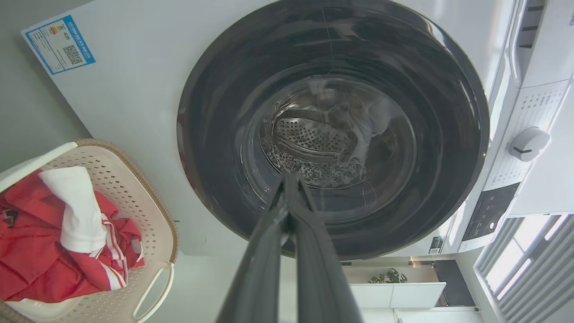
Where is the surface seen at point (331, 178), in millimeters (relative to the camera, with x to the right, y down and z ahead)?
(88, 13, 447)

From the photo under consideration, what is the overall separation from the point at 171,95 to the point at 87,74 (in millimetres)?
153

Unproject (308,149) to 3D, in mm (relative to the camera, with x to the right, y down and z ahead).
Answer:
(38, -44, 423)

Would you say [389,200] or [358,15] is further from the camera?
[389,200]

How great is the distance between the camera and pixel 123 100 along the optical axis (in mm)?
369

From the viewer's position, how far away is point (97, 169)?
1.187 feet

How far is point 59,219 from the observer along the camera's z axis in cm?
30.8

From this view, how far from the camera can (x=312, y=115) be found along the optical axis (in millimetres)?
380

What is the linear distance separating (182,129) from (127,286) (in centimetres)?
32.5

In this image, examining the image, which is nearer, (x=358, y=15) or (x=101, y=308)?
(x=358, y=15)

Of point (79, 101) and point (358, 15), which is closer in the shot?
point (358, 15)

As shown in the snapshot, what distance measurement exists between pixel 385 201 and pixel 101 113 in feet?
1.83

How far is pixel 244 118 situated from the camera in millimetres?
363

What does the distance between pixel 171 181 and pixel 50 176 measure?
19.0 cm

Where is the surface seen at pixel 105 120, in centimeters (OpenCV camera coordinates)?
(-34.4, -9.8, 39.7)

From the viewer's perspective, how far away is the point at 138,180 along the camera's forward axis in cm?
38.6

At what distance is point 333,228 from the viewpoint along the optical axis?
1.559 feet

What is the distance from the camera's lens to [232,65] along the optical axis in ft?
0.99

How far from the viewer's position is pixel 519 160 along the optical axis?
0.37 meters

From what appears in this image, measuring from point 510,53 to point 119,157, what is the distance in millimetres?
604

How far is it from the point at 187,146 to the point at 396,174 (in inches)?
14.28
